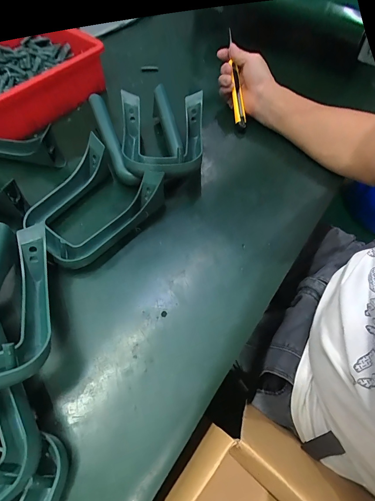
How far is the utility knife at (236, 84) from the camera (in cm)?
50.4
